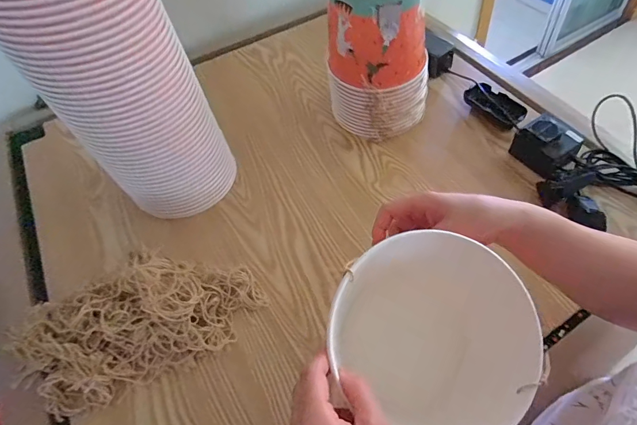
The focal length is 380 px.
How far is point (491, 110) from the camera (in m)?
0.63
